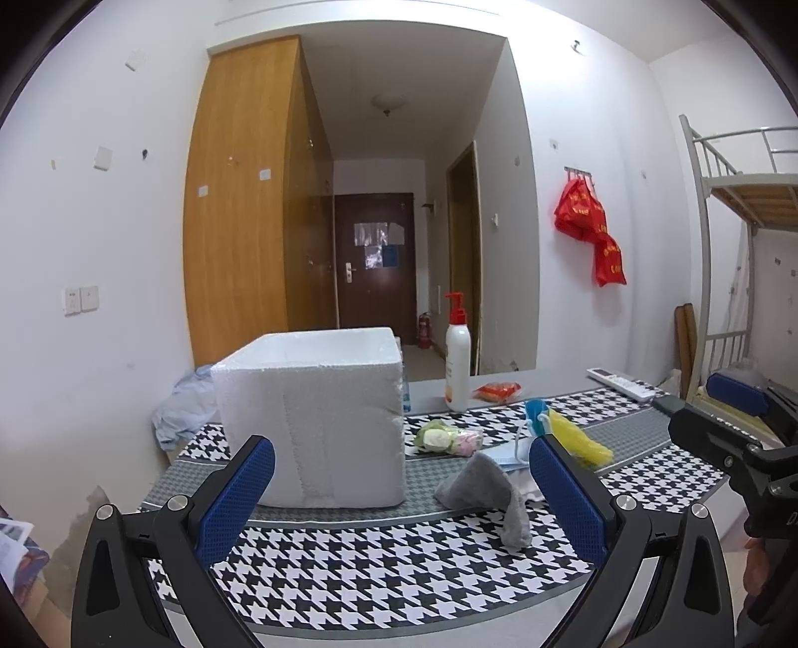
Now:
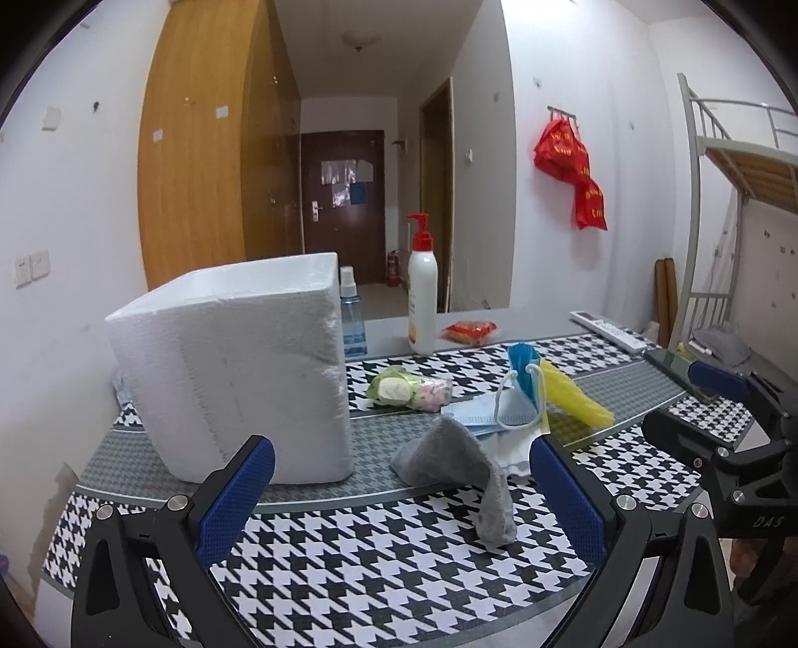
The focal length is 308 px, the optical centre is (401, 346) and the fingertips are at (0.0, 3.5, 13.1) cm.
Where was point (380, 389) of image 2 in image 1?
[425, 437]
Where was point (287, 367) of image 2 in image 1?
[368, 416]
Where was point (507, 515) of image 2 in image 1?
[524, 526]
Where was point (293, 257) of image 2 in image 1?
[355, 331]
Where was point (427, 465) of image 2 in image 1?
[464, 492]
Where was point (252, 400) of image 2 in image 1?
[337, 442]
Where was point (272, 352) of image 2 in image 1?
[357, 405]
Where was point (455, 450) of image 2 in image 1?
[485, 478]
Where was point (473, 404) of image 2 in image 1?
[499, 449]
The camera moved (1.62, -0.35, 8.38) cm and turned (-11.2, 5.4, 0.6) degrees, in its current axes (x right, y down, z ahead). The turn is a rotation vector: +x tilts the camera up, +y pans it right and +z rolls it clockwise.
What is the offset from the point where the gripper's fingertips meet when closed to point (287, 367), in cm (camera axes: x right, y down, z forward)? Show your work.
Match in image 1: (368, 416)
Lens distortion: too large to triangulate
Depth ≈ 18.4 cm
Right of the camera ≈ -7.2 cm
Down from the camera ≈ 1.3 cm
Offset = (right, down, depth) − fingertips = (-7.2, 1.3, 18.4) − (0.0, 3.5, 13.1) = (-7.2, -2.2, 5.3) cm
Between the fingers? no
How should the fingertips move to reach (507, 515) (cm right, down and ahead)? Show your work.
Match in image 1: (524, 526)
Lens distortion: too large to triangulate
Depth ≈ 17.8 cm
Right of the camera ≈ 7.2 cm
Down from the camera ≈ 11.5 cm
Offset = (right, down, depth) − fingertips = (7.2, 11.5, 17.8) − (0.0, 3.5, 13.1) = (7.2, 8.0, 4.7) cm
Between the fingers? no
